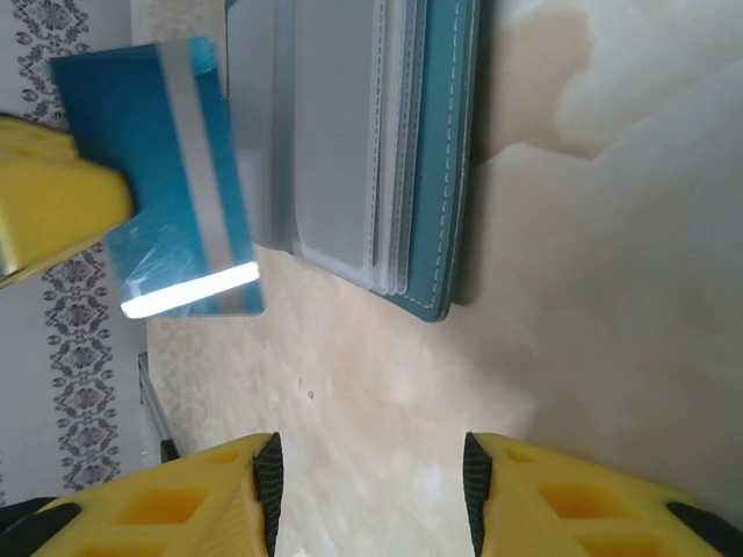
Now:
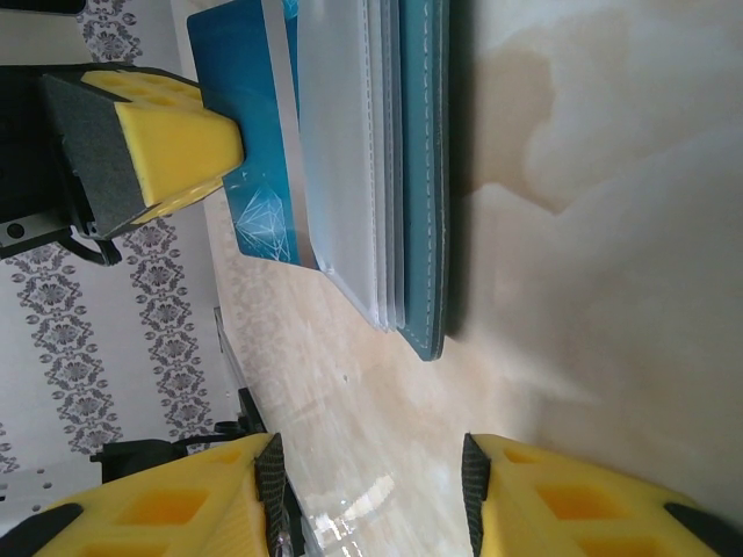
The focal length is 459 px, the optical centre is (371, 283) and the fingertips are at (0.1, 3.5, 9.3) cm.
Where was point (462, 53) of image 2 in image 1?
[485, 27]
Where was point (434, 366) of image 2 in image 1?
[432, 353]
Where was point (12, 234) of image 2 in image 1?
out of view
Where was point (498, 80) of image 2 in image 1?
[525, 44]
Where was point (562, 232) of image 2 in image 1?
[597, 176]
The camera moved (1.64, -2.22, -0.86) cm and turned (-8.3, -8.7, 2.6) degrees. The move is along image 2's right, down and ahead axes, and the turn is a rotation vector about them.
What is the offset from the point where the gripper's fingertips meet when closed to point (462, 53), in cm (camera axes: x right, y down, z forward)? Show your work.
Match in image 1: (485, 27)
Lens distortion: small
Without the rotation = (485, 27) rotated by (8.3, 8.7, -2.6) degrees = (564, -94)
Parallax in y = -94 - 53 = -147 px
Pixels from centre = -94 - 283 = -377 px
Depth = (focal length · move down - pixels from centre · move ahead) / parallax = (459 · (-2.22) - (-377) · (-0.86)) / (-147) = (-1018.98 - 324.22) / (-147) = -1343.2 / (-147) = 9.1 cm
Right of the camera = (x - centre x) · depth / focal length = (462 - 371) · 9.1 / 459 = 1.8 cm
Down from the camera = (y - centre y) · depth / focal length = (53 - 283) · 9.1 / 459 = -4.6 cm
Offset = (right, down, depth) - fingertips = (1.8, -4.6, 9.1) - (0.1, 3.5, 9.3) = (1.7, -8.1, -0.2) cm
Is that point where the fingertips would close? no
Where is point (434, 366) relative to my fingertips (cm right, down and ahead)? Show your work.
Match in image 1: (432, 353)
Lens distortion: small
Without the rotation = (432, 353) rotated by (8.3, 8.7, -2.6) degrees = (506, 283)
Parallax in y = 283 - 366 = -83 px
Pixels from centre = 283 - 283 = 0 px
Depth = (focal length · move down - pixels from centre · move ahead) / parallax = (459 · (-2.22) - 0 · (-0.86)) / (-83) = (-1018.98 - 0) / (-83) = -1018.98 / (-83) = 12.3 cm
Right of the camera = (x - centre x) · depth / focal length = (434 - 371) · 12.3 / 459 = 1.7 cm
Down from the camera = (y - centre y) · depth / focal length = (366 - 283) · 12.3 / 459 = 2.2 cm
Offset = (right, down, depth) - fingertips = (1.7, 2.2, 12.3) - (0.1, 3.5, 9.3) = (1.6, -1.3, 3.0) cm
Is that point where the fingertips would close? no
